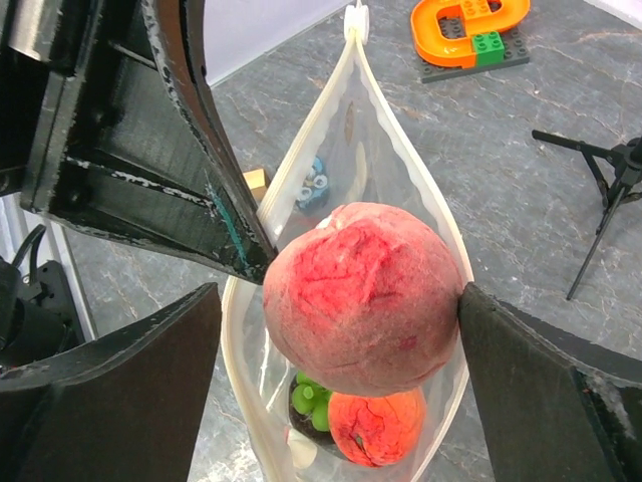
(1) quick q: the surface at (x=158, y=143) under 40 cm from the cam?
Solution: Yes
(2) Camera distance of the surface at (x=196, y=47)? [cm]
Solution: That's 15.9 cm.
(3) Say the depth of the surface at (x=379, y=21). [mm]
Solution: The surface at (x=379, y=21) sits about 599 mm away.
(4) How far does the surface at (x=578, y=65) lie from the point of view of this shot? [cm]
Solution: It's about 48.2 cm away.
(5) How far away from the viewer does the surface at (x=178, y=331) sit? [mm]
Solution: Close to 111 mm.
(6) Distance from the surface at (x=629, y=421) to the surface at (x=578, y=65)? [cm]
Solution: 54.4 cm or so.
